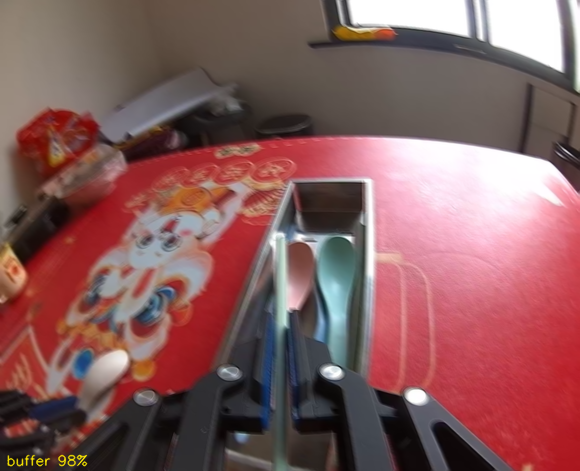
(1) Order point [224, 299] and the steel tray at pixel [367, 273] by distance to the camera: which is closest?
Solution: steel tray at pixel [367, 273]
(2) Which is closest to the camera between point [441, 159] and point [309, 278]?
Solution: point [309, 278]
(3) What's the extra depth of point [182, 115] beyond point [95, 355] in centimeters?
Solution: 69.3
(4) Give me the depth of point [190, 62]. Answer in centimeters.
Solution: 106.2
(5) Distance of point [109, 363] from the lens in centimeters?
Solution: 18.3
